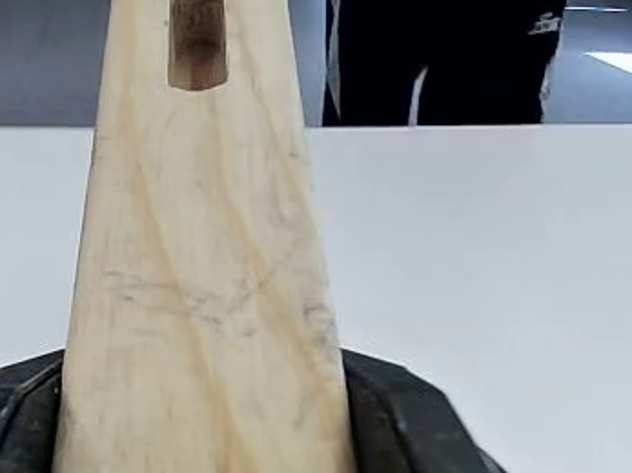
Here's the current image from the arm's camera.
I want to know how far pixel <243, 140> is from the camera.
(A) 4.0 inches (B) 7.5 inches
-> A
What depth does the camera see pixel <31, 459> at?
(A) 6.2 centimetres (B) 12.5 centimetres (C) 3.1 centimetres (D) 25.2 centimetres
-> A
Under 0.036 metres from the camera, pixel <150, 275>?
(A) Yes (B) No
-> B
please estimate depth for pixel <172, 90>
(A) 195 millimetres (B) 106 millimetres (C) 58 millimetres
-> B
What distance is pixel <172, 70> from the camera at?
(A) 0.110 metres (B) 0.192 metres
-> A
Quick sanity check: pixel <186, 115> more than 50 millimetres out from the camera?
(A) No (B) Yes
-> B
